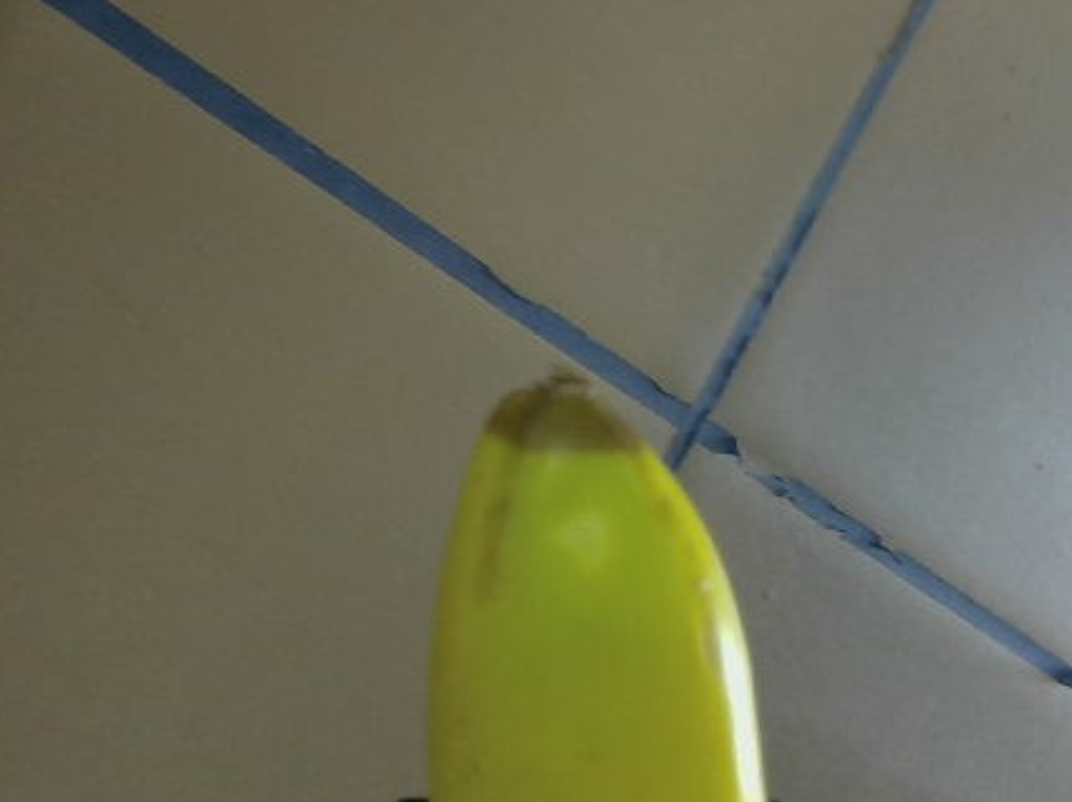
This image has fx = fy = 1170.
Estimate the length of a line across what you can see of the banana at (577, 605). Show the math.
Physical span ≈ 4.1 cm
Edges: (437, 605), (735, 605)
Span in pixels = 735 - 437 = 298 px
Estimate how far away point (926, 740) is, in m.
0.548
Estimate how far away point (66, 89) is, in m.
0.318
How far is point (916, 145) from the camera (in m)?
0.481
